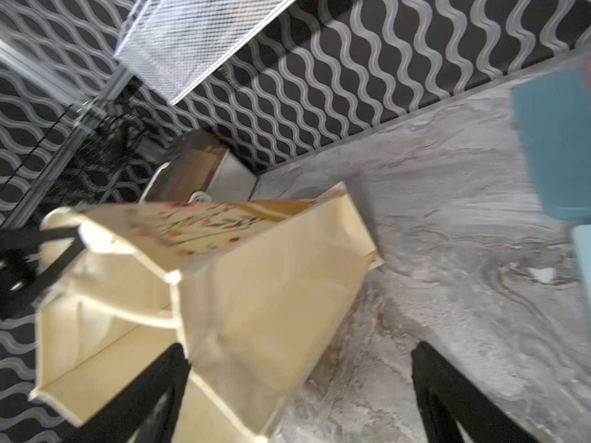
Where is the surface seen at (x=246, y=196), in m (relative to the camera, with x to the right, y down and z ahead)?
(-0.150, -0.073, 0.762)

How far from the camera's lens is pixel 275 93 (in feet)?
1.91

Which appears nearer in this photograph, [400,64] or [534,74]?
[534,74]

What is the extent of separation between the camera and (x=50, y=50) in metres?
0.60

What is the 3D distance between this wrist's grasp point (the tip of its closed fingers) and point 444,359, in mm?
49

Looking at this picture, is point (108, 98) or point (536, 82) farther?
point (108, 98)

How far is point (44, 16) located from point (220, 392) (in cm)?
80.5

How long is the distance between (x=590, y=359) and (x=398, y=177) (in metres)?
0.31

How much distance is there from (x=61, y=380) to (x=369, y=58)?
2.143 ft

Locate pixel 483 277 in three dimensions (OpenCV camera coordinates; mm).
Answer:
(242, 67, 312)

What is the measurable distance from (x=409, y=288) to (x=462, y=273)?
0.07m

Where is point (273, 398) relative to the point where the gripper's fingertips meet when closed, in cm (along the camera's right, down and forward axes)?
(-1.7, 5.9, 6.8)

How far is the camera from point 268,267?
233 millimetres

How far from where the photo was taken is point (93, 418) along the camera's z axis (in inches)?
2.55

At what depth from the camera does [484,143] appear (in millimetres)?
384

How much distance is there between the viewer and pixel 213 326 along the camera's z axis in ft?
0.60

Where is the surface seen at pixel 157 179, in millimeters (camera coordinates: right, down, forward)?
(-378, -108, 691)

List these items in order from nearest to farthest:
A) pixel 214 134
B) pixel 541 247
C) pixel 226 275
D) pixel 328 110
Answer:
pixel 226 275 → pixel 541 247 → pixel 328 110 → pixel 214 134

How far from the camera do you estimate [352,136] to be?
0.59 meters

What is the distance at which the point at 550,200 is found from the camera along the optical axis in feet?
0.96

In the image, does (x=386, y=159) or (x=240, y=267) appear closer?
(x=240, y=267)

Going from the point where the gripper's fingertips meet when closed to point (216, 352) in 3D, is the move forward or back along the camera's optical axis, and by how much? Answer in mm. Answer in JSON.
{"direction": "forward", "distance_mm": 84}

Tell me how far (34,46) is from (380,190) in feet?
2.82

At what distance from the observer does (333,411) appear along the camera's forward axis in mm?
356

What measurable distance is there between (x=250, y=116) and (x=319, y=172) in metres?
0.23

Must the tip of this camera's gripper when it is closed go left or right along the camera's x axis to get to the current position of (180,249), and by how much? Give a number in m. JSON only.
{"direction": "left", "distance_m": 0.088}

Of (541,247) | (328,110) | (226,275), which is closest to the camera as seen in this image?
(226,275)
